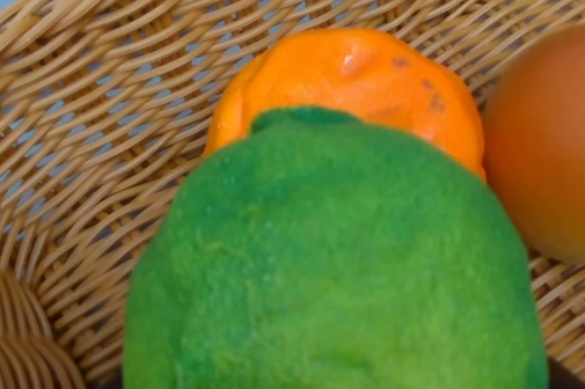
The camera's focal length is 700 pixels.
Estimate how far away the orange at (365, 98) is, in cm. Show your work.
Real size ≈ 6.7 cm
Opposite edges: (229, 86), (476, 109)
Apparent size = sqrt((476 - 229)^2 + (109 - 86)^2) = 248 px
Depth = focal length * real size / apparent size = 700 * 6.7 / 248 = 18.9 cm
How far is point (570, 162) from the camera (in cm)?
18.3
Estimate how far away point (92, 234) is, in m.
0.213
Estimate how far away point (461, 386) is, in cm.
7.9
